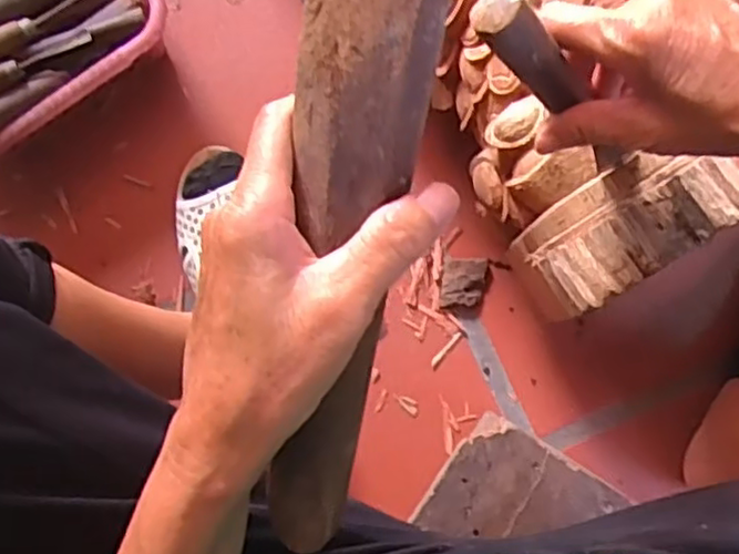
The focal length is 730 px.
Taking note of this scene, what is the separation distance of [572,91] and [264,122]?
168 mm

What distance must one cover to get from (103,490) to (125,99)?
0.44 metres

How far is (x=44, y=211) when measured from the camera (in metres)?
0.67

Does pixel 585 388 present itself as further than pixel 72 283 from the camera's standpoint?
Yes

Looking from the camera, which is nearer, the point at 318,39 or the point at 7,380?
the point at 318,39

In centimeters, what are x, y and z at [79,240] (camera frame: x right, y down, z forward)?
(-26.8, -3.3, 67.5)

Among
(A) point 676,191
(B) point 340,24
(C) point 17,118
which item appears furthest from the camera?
(C) point 17,118

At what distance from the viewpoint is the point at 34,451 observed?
1.000ft

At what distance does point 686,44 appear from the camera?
0.30 metres

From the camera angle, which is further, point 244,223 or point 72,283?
point 72,283

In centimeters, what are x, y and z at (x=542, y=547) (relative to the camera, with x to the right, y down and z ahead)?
(9.8, 15.4, 41.5)

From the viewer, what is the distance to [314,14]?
0.809 feet

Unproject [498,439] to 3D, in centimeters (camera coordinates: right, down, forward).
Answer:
(9.6, 12.1, 54.4)

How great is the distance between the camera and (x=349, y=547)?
379 mm

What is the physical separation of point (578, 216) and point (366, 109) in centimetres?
23.2

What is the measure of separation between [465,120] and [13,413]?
1.199 ft

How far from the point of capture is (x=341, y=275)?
24.8cm

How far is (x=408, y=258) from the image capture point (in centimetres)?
25.4

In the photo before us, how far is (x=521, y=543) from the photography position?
423 millimetres

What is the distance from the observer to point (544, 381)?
632 millimetres

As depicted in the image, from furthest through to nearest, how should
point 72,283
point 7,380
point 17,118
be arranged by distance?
point 17,118, point 72,283, point 7,380

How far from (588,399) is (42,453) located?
462mm

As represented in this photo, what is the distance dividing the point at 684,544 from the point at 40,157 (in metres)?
0.60
